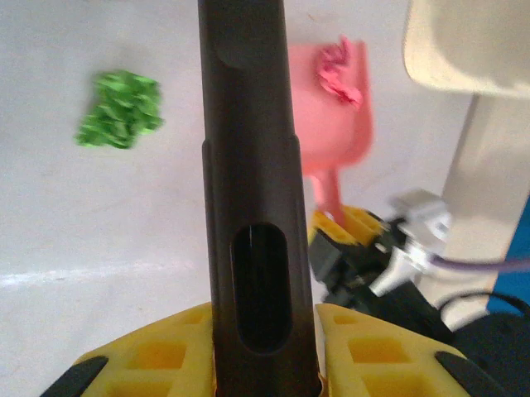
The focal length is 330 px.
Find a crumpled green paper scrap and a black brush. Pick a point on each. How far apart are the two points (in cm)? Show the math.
Crumpled green paper scrap: at (121, 110), depth: about 24.6 cm
Black brush: at (249, 158), depth: about 7.4 cm
Offset across the image: about 12.0 cm
Depth offset = 24.6 - 7.4 = 17.2 cm
Distance = sqrt(offset across the image^2 + depth offset^2) = sqrt(12.0^2 + 17.2^2) = 21.0 cm
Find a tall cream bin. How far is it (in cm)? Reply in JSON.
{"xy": [472, 42], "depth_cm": 38.1}
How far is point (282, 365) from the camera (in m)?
0.070
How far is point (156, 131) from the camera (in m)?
0.288
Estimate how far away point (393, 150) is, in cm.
51.6
